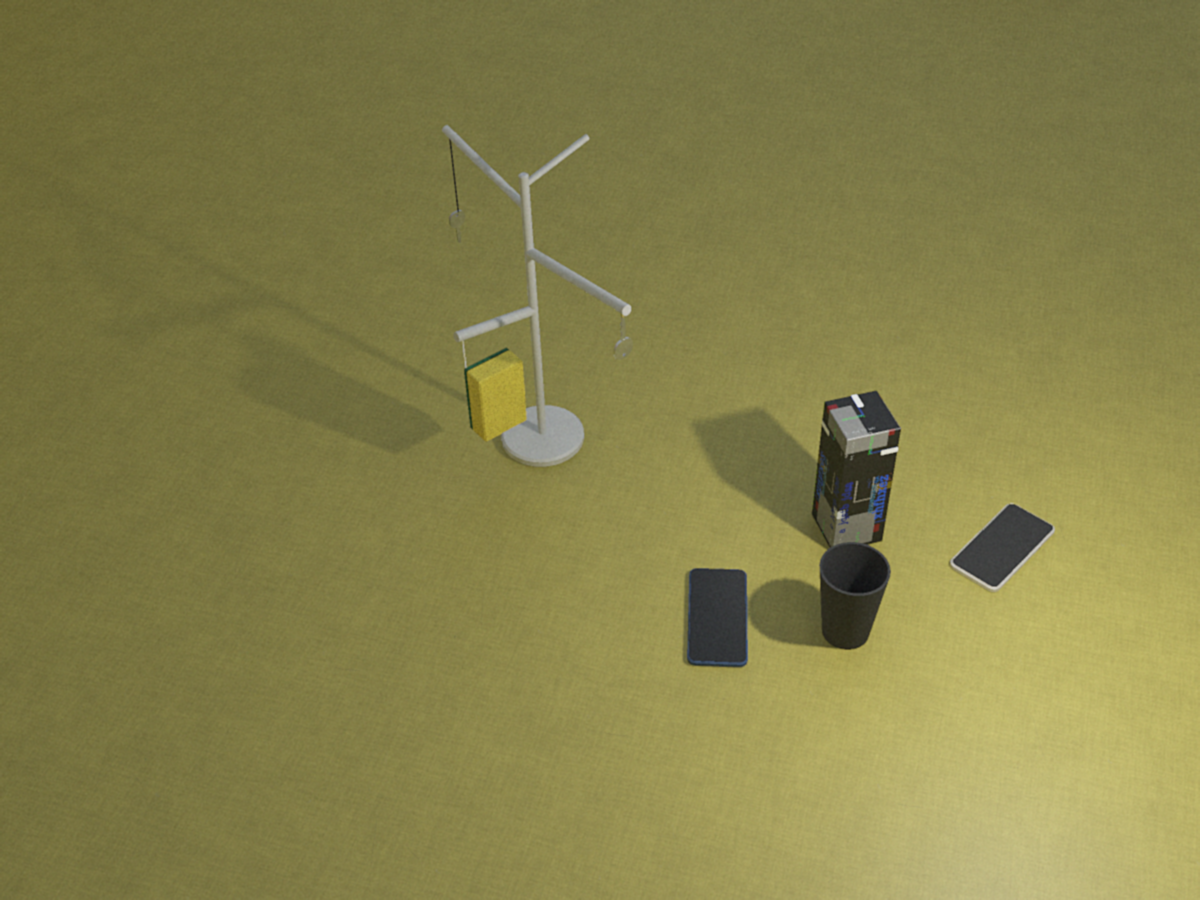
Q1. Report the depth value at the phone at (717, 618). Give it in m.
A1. 1.70 m

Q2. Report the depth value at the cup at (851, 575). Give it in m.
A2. 1.67 m

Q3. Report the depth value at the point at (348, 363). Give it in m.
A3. 2.06 m

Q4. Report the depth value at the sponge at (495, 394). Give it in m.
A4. 1.77 m

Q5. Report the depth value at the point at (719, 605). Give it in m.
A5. 1.72 m

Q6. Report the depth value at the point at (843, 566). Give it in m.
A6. 1.66 m

